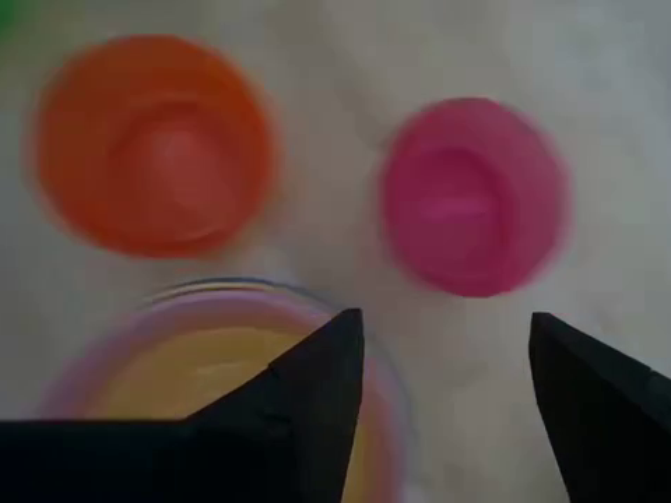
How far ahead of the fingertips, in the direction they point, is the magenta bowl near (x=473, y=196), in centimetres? The magenta bowl near (x=473, y=196) is 20.9 cm ahead.
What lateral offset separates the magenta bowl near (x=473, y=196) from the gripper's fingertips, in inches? Best guess: 1.5 in right.
